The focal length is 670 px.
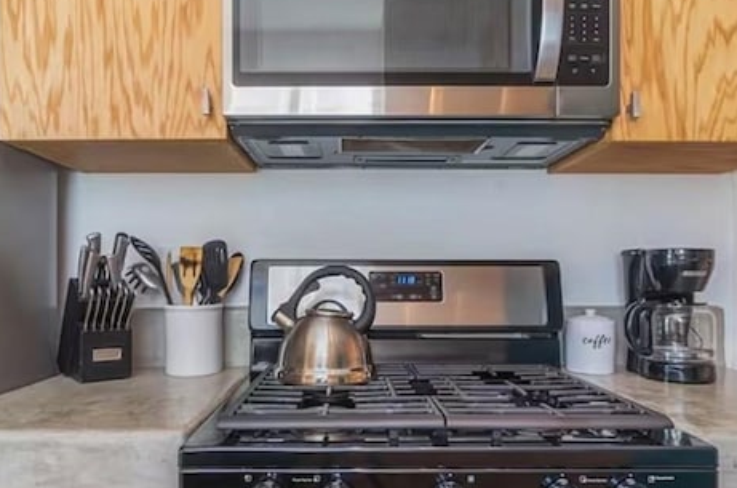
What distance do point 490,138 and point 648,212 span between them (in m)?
0.54

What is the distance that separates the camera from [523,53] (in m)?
1.21

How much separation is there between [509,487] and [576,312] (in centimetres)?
75

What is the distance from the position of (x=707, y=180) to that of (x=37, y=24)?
1.47 meters

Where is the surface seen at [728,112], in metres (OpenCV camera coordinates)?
(0.65, -0.24, 1.20)

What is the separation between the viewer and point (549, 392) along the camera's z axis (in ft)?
3.91

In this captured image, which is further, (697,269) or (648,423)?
(697,269)

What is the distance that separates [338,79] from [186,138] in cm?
30

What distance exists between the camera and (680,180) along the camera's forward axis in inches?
62.2

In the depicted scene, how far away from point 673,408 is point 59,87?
1199 millimetres

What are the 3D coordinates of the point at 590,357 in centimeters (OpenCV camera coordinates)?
(49, 25, 146)

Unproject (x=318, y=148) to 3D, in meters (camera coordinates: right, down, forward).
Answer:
(-0.10, -0.20, 1.37)

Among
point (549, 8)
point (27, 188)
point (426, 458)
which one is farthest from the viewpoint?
point (27, 188)

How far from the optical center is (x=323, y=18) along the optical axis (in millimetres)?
1206

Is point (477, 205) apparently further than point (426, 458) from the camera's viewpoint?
Yes

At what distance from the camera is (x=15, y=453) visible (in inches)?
36.1

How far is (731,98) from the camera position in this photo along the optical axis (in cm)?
120

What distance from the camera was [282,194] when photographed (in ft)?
5.13

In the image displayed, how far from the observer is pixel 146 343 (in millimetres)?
1551

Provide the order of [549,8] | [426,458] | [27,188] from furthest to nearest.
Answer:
[27,188]
[549,8]
[426,458]

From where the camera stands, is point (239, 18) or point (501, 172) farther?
point (501, 172)

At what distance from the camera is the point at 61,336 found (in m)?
1.45

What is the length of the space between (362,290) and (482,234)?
0.34 m
